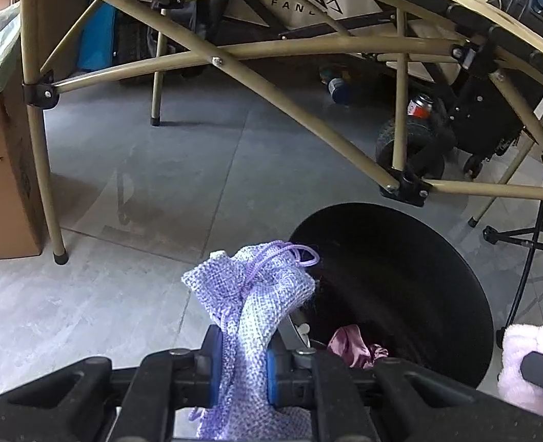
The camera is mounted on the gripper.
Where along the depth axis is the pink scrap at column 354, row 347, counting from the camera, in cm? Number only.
48.3
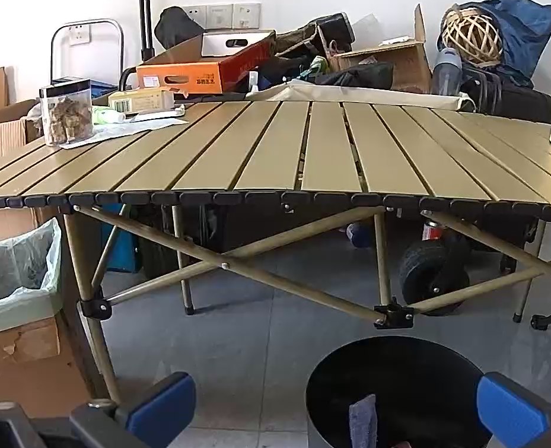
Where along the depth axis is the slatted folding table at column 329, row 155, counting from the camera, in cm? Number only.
50.2
